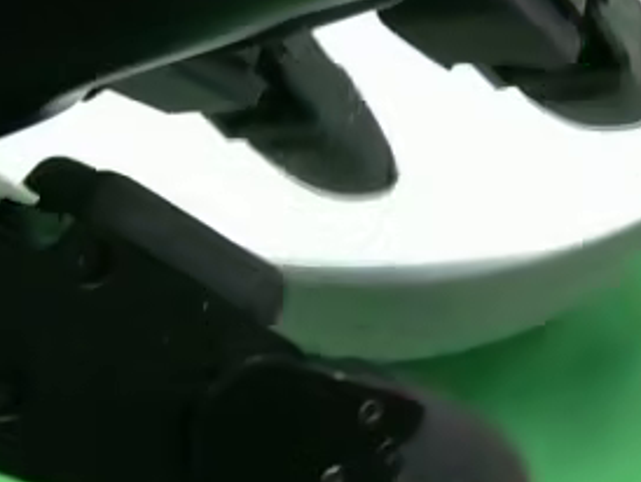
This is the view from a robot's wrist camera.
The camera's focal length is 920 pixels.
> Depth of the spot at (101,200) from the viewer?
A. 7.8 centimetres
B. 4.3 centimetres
A.
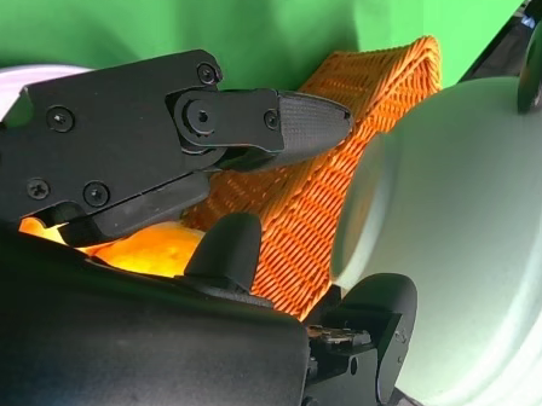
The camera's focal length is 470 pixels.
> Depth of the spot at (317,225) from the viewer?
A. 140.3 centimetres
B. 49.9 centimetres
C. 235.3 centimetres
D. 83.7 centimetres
B.
